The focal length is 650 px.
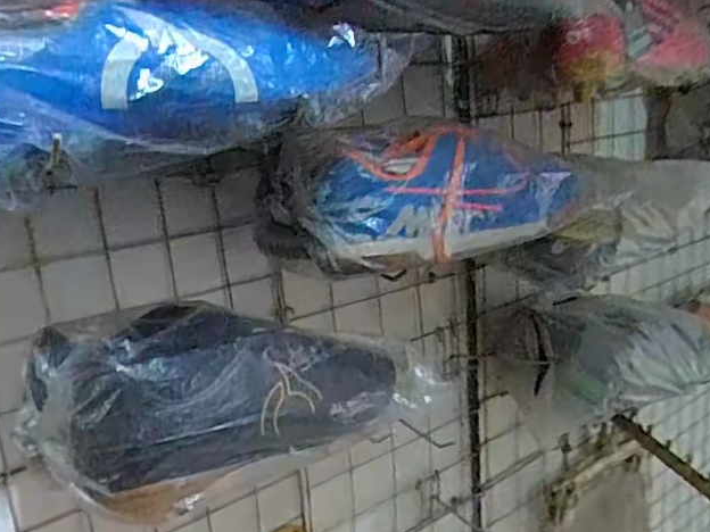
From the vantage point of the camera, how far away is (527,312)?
2.327 feet

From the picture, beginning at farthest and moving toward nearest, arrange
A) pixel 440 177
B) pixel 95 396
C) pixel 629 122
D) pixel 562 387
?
pixel 629 122 → pixel 562 387 → pixel 440 177 → pixel 95 396

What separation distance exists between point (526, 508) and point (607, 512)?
20.4 centimetres

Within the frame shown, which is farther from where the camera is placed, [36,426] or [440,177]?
[440,177]

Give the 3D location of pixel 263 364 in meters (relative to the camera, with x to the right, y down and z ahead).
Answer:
(-0.058, 0.063, 0.414)

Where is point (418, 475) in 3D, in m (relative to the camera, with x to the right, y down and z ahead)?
(0.073, 0.244, 0.751)

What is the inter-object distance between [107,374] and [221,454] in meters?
0.082

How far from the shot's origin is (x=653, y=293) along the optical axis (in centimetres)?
100.3

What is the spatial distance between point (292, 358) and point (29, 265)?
214 millimetres

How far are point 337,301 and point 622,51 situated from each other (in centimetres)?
35.7

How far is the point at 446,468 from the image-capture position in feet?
2.545

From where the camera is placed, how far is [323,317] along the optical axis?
64.1 cm

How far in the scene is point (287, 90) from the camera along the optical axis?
37.7 centimetres

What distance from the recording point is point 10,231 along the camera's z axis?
0.470 m

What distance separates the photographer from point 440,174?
449mm

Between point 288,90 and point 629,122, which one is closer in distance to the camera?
point 288,90

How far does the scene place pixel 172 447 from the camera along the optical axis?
37.1 cm

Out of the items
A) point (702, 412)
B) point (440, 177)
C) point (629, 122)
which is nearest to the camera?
point (440, 177)

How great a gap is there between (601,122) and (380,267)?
0.586m

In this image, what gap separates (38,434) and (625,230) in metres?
0.525

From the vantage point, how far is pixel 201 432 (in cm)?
37.9

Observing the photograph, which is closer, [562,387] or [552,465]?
[562,387]

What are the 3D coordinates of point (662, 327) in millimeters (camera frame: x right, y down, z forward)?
(355, 71, 740)
